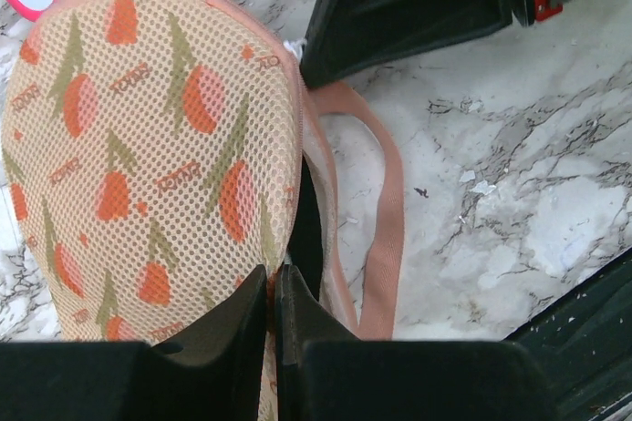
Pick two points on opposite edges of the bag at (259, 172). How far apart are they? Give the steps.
Real span ≈ 19.8 cm
Edge pixels: (6, 172), (401, 172)
Span in pixels = 401 − 6 = 395 px
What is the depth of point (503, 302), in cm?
21.7
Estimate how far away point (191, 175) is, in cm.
15.5
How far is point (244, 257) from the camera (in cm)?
15.1
